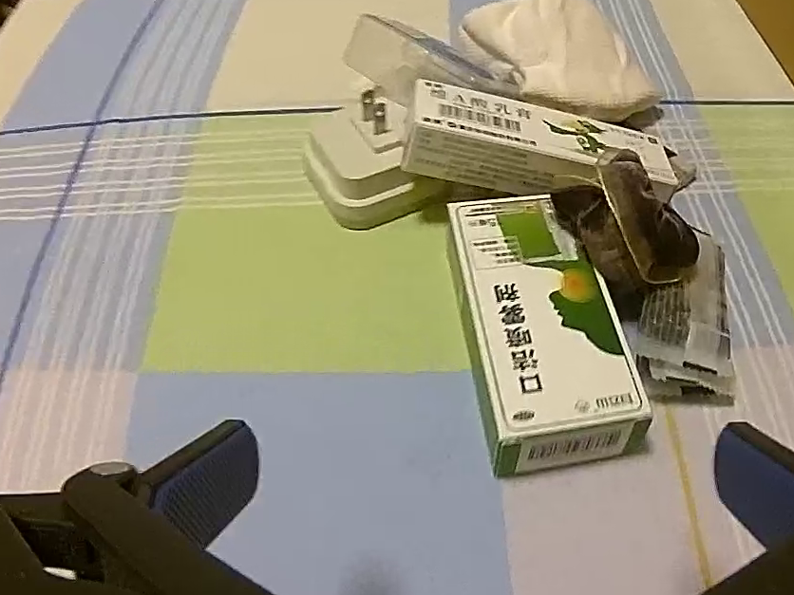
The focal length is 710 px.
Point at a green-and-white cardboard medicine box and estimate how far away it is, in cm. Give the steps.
Position in the image: (556, 375)
Edge pixels: (470, 342), (615, 313)
Apparent span = √((615 - 470)² + (342 - 313)²) = 148 px
True span ≈ 5.7 cm
Depth = focal length · true span / apparent span = 710 · 5.7 / 148 = 27.3 cm
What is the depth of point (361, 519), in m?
0.243
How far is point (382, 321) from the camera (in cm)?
30.2
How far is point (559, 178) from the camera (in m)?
0.319
